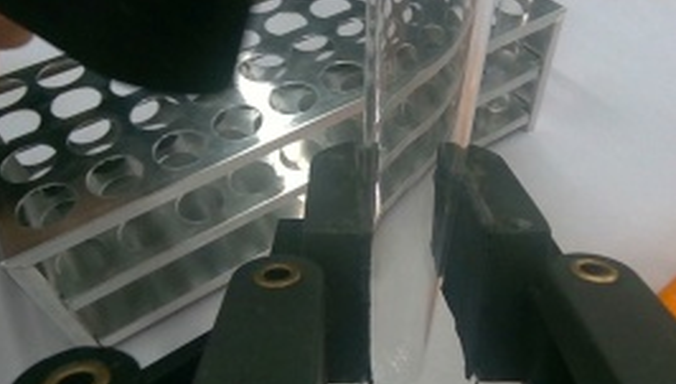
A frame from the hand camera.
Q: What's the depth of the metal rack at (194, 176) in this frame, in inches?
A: 7.5 in
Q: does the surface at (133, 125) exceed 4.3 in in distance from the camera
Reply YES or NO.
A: YES
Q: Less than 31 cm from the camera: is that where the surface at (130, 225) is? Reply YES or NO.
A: YES
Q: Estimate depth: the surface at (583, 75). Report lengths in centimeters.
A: 32.6 cm
